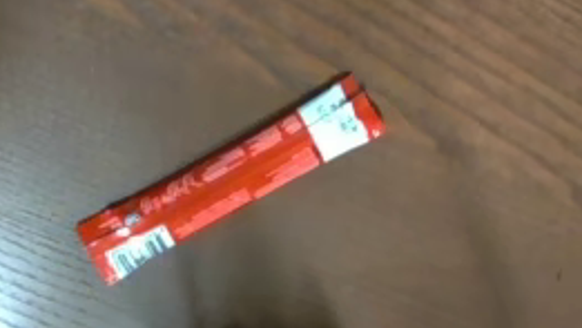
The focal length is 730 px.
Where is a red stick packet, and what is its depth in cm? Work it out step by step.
Pixel: (324, 126)
Endpoints: (92, 255), (370, 100)
Span in pixels = sqrt((370 - 92)**2 + (255 - 100)**2) = 318 px
Real span ~ 15.7 cm
Depth = focal length * real span / span in pixels = 730 * 15.7 / 318 = 36.0 cm
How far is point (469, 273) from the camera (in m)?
0.385
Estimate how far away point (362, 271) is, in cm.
37.9
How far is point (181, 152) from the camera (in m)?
0.360
